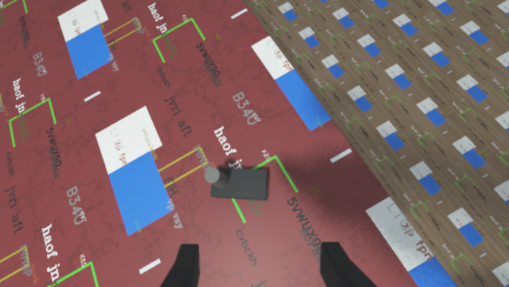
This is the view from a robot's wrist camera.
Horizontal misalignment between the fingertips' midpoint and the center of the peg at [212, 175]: 3.7 inches
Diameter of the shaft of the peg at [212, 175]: 0.7 inches
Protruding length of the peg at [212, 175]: 2.0 inches
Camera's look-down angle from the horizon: 73°
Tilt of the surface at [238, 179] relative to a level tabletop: 0°
